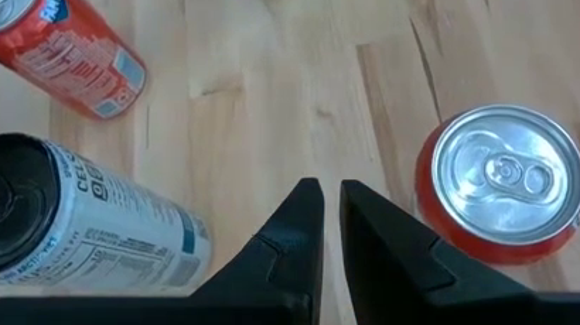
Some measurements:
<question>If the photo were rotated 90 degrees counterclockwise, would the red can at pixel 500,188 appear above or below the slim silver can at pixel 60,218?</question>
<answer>Above.</answer>
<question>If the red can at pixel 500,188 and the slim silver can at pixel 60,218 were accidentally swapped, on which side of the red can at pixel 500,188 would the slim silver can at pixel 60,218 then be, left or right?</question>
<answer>Right.</answer>
